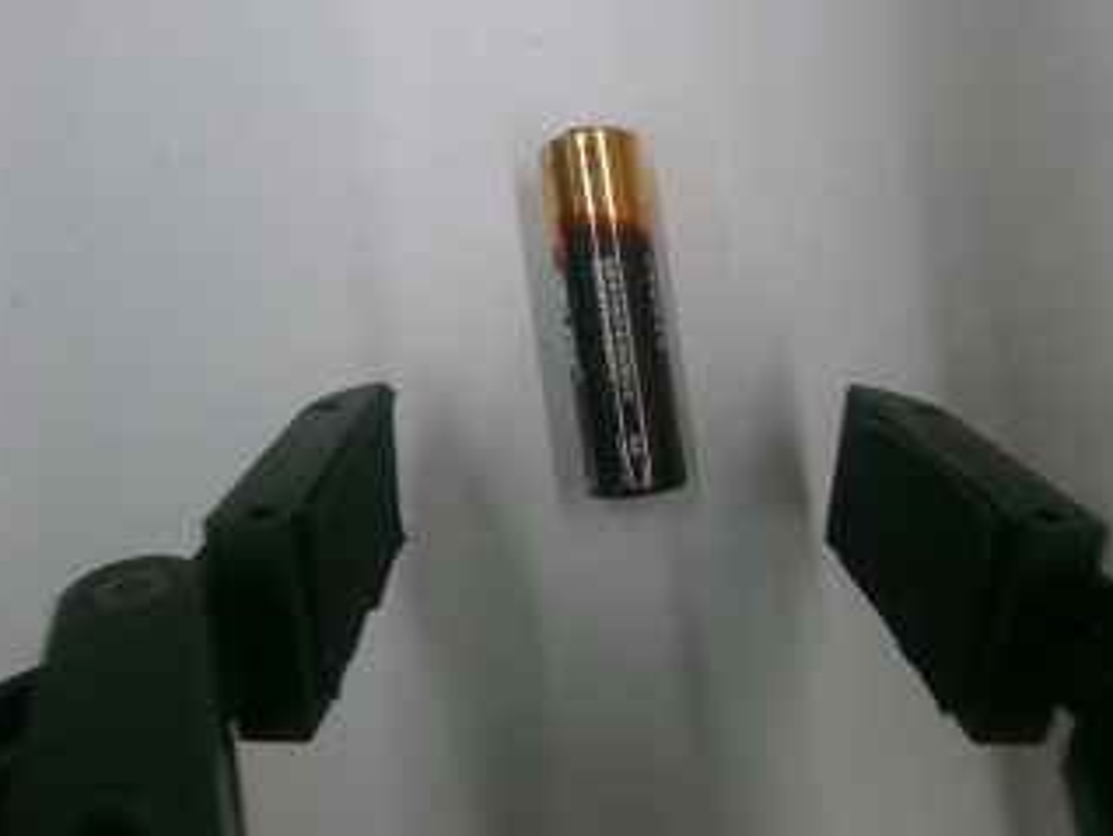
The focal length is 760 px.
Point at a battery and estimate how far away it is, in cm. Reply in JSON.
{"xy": [614, 313], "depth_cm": 10.2}
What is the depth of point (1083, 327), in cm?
11.4
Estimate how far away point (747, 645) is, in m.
0.116
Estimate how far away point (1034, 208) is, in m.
0.114
